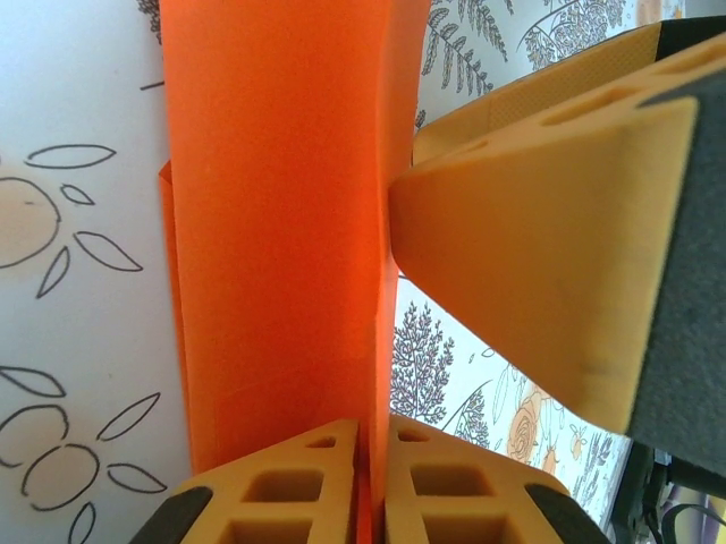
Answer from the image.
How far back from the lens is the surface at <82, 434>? Approx. 66 millimeters
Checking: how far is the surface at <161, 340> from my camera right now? Approx. 74 millimeters
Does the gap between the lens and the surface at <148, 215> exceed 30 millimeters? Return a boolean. True
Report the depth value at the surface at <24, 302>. Approx. 61 millimeters
